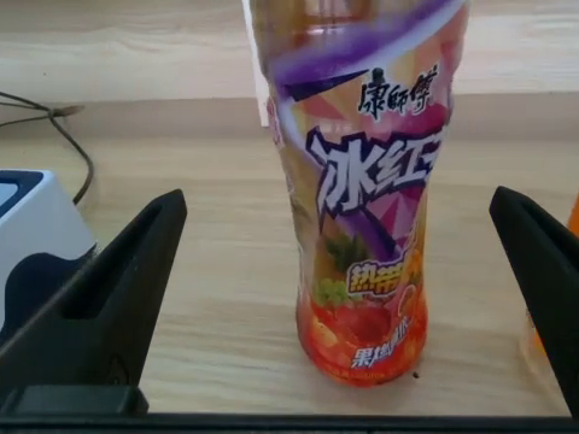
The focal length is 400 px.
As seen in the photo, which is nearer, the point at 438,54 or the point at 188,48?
the point at 438,54

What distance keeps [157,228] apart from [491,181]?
0.897ft

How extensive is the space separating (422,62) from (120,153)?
0.408m

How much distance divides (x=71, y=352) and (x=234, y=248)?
20.4 cm

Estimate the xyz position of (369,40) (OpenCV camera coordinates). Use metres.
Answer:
(0.017, -0.038, 0.082)

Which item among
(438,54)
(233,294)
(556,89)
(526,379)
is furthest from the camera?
(556,89)

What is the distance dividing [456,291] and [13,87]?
0.705 m

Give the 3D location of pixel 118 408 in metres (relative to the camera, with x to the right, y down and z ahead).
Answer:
(-0.025, 0.028, 0.059)

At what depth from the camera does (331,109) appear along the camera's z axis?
0.093 metres

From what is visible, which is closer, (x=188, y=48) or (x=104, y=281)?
(x=104, y=281)

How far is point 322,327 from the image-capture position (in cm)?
15.9

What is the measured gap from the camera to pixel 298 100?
9.6 cm

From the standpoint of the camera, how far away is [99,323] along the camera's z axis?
75mm

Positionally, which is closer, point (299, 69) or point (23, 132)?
point (299, 69)

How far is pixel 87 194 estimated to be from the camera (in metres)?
0.368

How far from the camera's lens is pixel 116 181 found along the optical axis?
382 millimetres

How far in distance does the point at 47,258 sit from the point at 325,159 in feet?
0.720

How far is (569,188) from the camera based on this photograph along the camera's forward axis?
27.9 centimetres

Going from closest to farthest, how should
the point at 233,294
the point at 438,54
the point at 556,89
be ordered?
1. the point at 438,54
2. the point at 233,294
3. the point at 556,89

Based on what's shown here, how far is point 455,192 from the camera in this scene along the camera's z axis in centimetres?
29.1

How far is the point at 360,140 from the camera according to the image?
0.319ft

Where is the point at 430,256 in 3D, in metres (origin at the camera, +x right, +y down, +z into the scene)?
(0.088, 0.024, 0.242)

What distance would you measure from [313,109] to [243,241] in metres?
0.191
